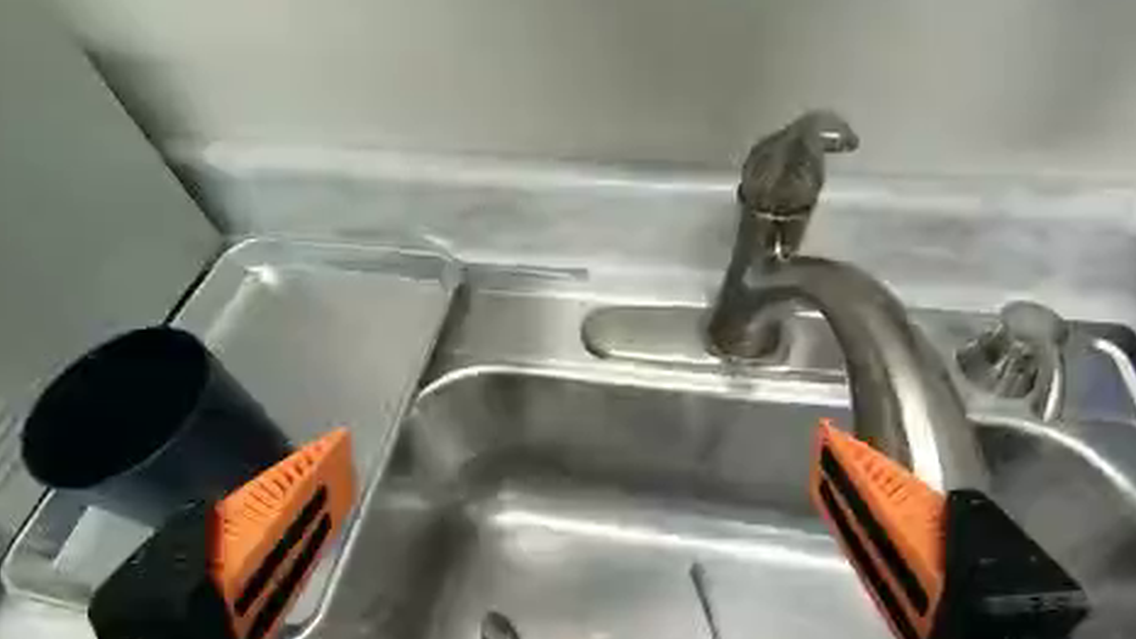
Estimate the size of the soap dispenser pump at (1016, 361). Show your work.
True span ≈ 7.8 cm
Endpoints: (997, 401), (1044, 308)
Span in the image = √((1044 - 997)² + (401 - 308)²) = 104 px
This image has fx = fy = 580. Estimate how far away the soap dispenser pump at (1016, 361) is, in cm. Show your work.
Distance from the camera = focal length · true span / span in the image = 580 · 7.8 / 104 = 43.5 cm
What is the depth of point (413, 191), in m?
0.518
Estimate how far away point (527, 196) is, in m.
0.502
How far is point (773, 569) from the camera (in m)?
0.550
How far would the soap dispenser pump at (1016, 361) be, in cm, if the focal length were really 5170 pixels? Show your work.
Distance from the camera = focal length · true span / span in the image = 5170 · 7.8 / 104 = 387.8 cm
